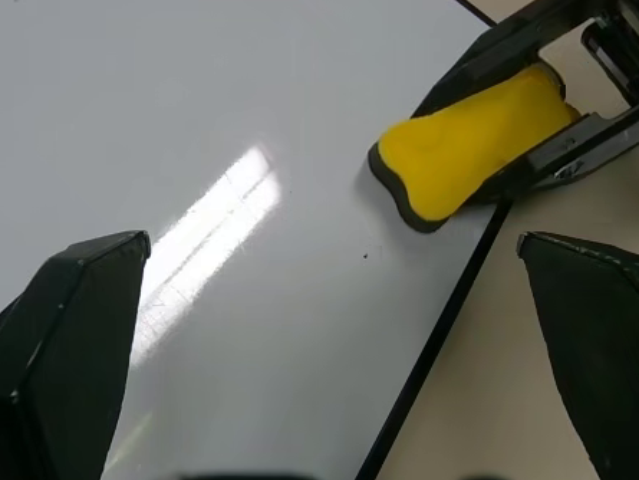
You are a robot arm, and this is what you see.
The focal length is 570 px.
From the viewpoint of this photo, the spot at pixel <158, 40> is 0.185 meters away.
Taking depth into account, the spot at pixel <273, 256> and the spot at pixel <517, 174> are 0.083 meters apart.
The estimated depth of the spot at pixel <210, 115> from the camera is 0.182 meters.
